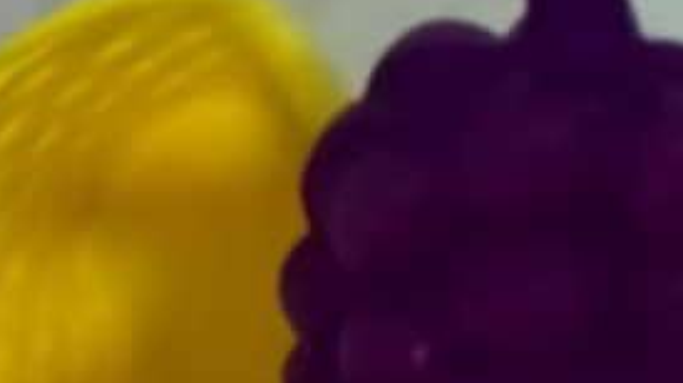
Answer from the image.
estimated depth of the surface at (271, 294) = 15.5 inches.
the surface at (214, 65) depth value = 14.4 inches.
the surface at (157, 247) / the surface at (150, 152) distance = 1.6 inches.
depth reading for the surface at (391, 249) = 4.1 inches.
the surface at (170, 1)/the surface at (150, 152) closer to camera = The surface at (170, 1).
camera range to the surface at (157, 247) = 16.1 inches.
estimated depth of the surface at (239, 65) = 14.2 inches.
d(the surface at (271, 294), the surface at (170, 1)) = 5.5 inches.
